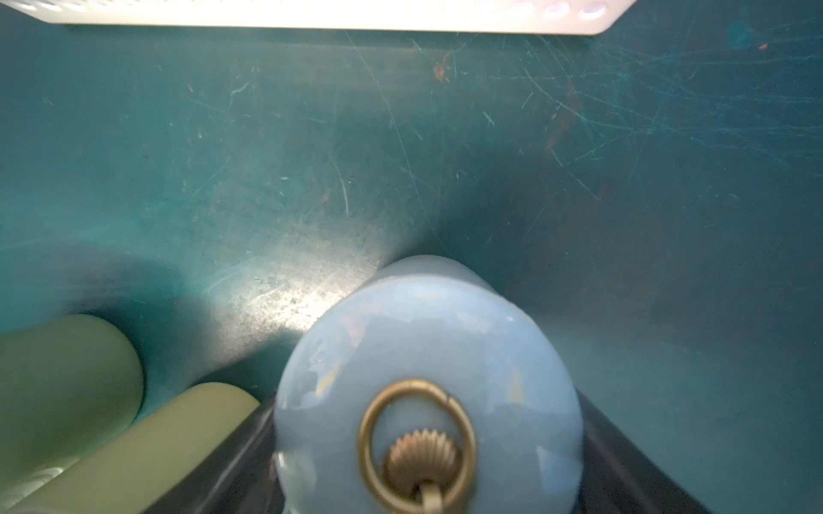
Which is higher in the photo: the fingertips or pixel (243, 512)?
the fingertips
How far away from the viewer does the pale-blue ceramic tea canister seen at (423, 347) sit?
6.9 cm
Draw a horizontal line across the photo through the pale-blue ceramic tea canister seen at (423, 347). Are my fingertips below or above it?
below
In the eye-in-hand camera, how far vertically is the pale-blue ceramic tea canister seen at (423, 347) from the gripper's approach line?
up 3.7 cm
